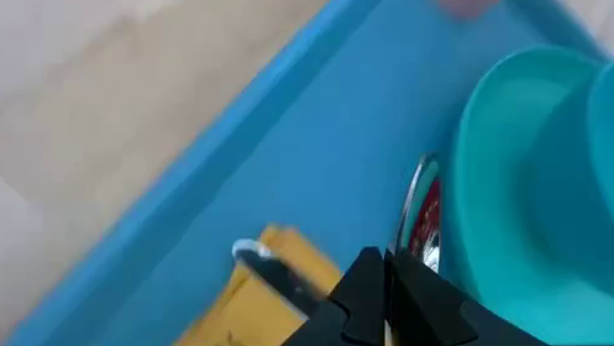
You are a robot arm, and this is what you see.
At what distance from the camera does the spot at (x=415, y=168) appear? 9 inches from the camera.
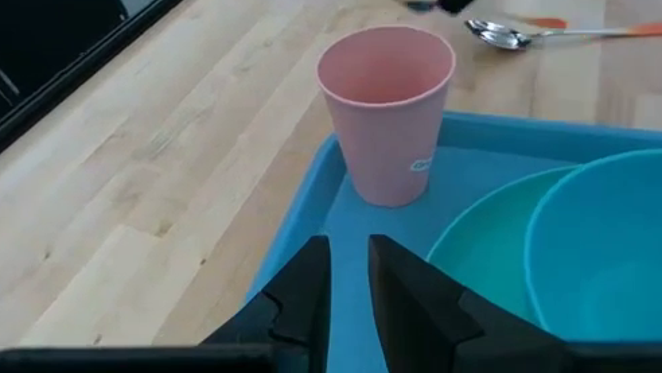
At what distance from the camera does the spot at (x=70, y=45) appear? 82 inches from the camera.
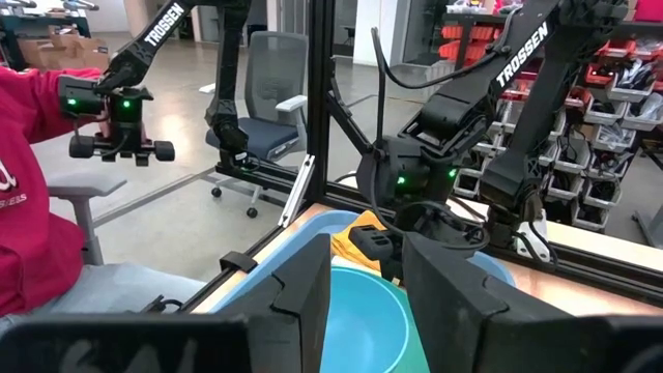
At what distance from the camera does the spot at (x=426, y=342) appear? 3 inches from the camera.
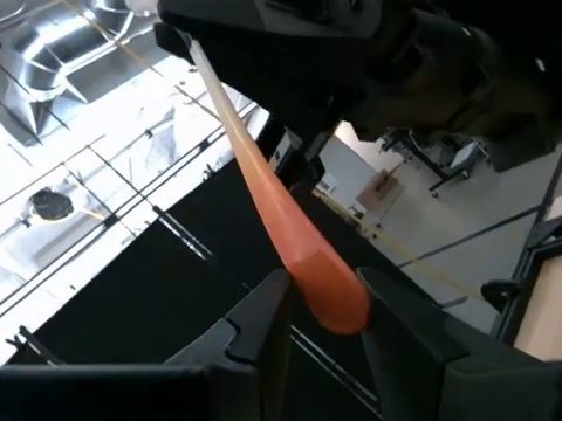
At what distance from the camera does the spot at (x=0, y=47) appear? 107 inches from the camera.
